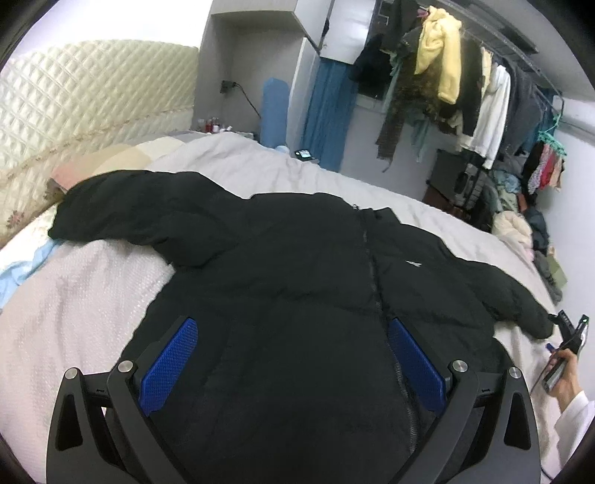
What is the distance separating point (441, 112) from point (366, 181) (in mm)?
1236

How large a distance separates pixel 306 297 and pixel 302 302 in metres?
0.011

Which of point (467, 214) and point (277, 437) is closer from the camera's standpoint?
point (277, 437)

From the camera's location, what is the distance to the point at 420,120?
1.350 meters

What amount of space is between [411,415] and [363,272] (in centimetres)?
23.8

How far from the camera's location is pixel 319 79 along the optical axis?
165.8 centimetres

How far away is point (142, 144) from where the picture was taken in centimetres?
54.5

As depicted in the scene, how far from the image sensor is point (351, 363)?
0.219 meters

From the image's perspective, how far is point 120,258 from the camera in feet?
0.963

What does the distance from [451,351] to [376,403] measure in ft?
0.532

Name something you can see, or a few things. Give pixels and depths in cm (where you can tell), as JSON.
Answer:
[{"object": "bed", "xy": [92, 290]}, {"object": "loaded clothes rack", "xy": [465, 93]}, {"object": "blue roll", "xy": [275, 111], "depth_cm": 102.8}, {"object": "black puffer jacket", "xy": [298, 268], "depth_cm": 33.7}, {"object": "quilted cream headboard", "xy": [85, 96]}]

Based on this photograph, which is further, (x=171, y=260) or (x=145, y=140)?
(x=145, y=140)

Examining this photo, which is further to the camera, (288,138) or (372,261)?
(288,138)

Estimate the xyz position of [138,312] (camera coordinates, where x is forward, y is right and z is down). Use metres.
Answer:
(0.230, -0.189, 0.076)

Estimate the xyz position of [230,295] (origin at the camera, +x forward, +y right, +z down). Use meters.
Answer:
(0.277, -0.077, 0.056)

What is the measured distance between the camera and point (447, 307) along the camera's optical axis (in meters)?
0.322

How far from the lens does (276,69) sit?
109.8 centimetres

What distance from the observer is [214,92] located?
110.4 centimetres
